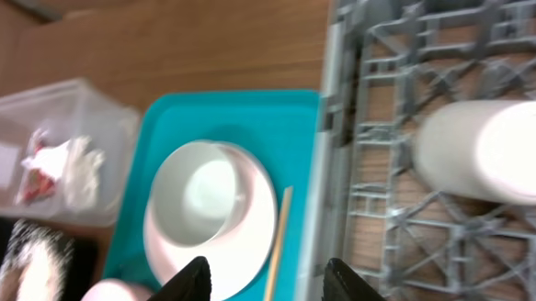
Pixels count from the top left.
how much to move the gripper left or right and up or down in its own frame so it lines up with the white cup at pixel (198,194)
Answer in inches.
left: 3.5 inches / down: 4.8 inches
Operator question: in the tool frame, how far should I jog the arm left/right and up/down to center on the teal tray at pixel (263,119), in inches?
left: 0.2 inches / down: 1.3 inches
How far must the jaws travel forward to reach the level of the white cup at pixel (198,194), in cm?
roughly 26.0 centimeters
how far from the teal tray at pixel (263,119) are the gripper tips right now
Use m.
roughly 0.292 meters
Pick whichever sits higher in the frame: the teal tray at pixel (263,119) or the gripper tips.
the teal tray at pixel (263,119)
